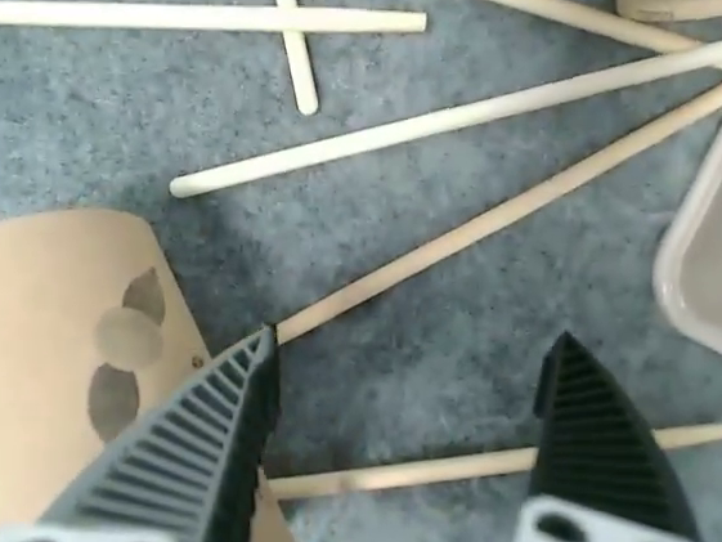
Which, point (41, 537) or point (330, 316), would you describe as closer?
point (41, 537)

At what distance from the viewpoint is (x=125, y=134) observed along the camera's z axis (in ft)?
0.54

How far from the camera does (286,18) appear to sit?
6.55 inches

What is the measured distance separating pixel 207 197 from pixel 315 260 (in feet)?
0.12

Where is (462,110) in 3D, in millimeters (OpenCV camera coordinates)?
(29, -46, 167)

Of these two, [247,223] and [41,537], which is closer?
[41,537]

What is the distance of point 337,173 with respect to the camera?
0.17 meters

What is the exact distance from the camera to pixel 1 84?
164 millimetres

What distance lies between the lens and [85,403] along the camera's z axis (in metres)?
0.12

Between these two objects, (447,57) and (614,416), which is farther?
(447,57)

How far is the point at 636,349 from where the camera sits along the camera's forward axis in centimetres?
16.9

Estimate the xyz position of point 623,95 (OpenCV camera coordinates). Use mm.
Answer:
(75, -50, 170)

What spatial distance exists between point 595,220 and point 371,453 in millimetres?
93

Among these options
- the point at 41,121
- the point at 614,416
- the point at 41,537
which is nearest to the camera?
the point at 41,537

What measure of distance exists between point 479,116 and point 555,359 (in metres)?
0.08

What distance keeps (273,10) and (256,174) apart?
47 mm

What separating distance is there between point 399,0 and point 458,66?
0.03 meters

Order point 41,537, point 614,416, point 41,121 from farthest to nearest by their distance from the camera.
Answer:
1. point 41,121
2. point 614,416
3. point 41,537

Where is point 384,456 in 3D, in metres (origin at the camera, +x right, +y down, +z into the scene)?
(0.007, 0.053, 0.169)

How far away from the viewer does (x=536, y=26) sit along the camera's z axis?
0.17 meters

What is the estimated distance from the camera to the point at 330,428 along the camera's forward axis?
0.17 metres

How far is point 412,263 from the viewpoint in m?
0.17

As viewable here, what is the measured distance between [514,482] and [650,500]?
9.1 centimetres
